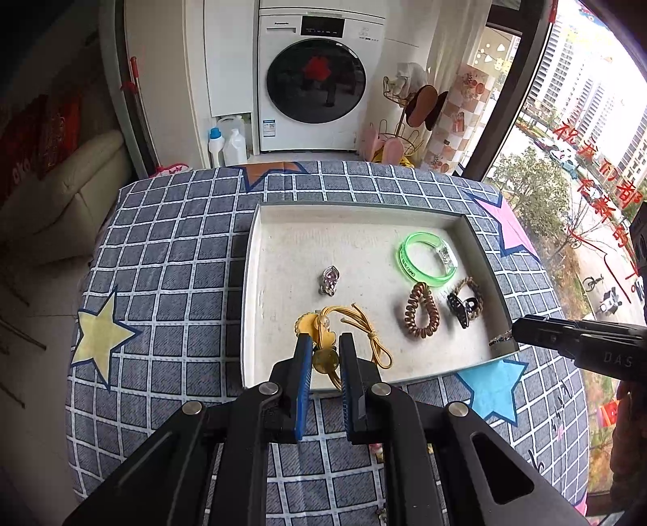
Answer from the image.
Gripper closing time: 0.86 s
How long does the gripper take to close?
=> 0.86 s
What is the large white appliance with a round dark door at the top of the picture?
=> A front-loading washing machine
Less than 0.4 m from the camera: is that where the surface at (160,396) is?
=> Yes.
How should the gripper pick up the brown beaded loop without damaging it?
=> Grip it gently by one side
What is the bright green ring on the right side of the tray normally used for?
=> Worn on the wrist
